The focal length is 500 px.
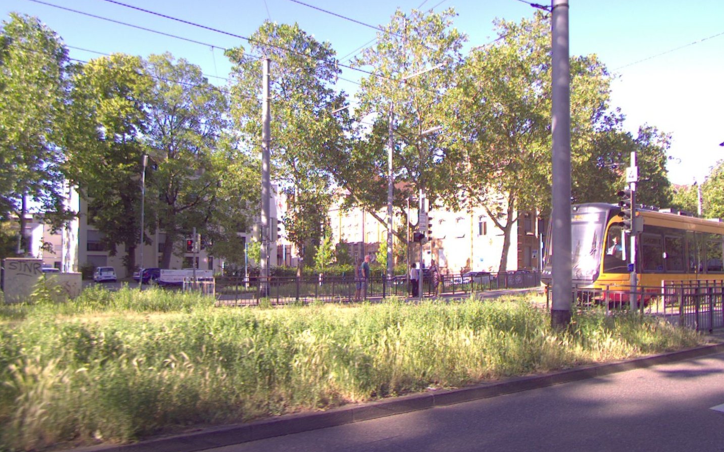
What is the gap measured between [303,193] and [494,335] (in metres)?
23.9

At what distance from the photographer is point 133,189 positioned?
172ft

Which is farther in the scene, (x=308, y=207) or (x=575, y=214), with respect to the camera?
(x=308, y=207)

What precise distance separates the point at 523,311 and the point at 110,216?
49.7 m

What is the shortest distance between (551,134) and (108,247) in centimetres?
5108

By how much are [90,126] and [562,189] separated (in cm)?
2029

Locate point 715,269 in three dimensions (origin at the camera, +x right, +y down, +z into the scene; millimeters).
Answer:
(14705, 1770, 21493)

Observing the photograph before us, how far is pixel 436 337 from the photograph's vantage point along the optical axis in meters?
6.14

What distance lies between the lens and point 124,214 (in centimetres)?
4972

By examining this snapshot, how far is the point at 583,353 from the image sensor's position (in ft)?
23.3

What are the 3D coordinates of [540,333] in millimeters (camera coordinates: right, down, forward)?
(2696, 1569, 7599)

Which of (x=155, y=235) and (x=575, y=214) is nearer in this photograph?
(x=575, y=214)

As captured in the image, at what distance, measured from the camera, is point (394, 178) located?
34.3 meters

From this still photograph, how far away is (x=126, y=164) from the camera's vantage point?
2008 inches

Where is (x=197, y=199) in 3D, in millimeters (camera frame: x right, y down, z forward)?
(-18136, -2827, 53947)

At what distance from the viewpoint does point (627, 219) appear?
13.9 metres

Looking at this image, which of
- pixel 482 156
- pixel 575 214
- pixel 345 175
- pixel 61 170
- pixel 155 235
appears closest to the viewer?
pixel 575 214

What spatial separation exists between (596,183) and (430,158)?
25156 mm

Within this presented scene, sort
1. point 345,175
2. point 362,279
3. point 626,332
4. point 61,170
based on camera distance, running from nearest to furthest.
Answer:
point 626,332, point 362,279, point 61,170, point 345,175

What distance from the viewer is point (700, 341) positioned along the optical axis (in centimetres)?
895

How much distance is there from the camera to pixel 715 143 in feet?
44.7

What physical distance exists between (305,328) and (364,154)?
31301 mm
